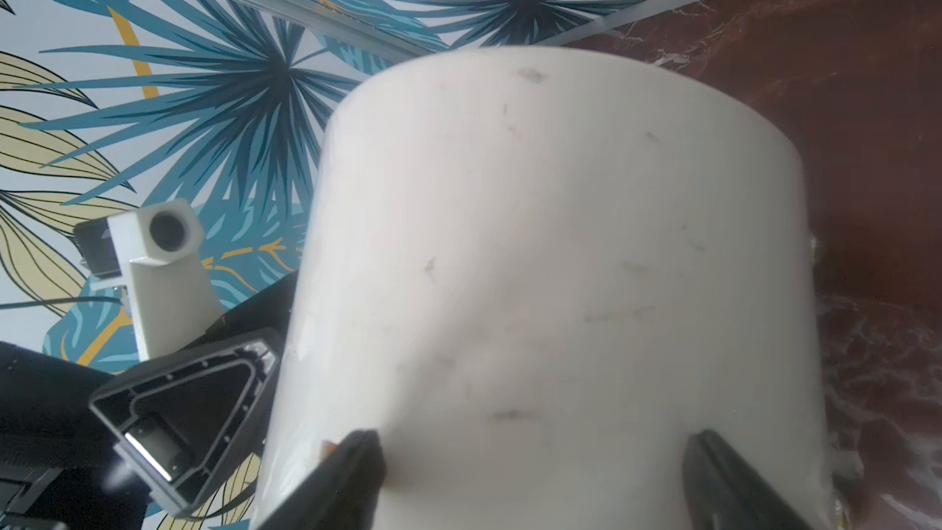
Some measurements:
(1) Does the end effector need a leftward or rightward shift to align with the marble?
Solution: right
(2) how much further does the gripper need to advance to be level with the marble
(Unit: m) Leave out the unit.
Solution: 0.162
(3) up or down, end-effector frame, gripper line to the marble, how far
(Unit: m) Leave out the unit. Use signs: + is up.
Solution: 0.063
